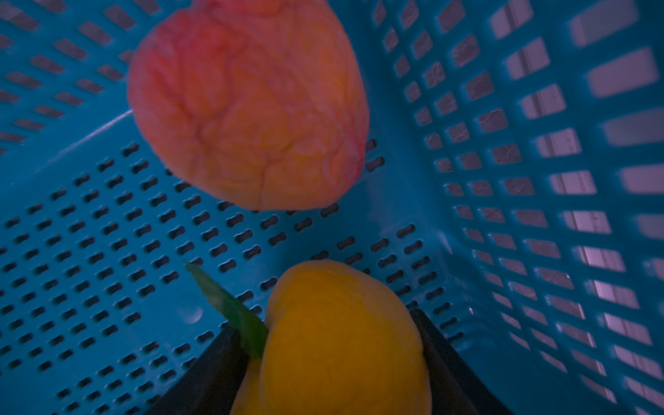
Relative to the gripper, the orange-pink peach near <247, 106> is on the left.
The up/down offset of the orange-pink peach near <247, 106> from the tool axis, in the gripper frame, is 3.2 inches up.
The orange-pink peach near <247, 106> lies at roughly 2.1 inches from the camera.
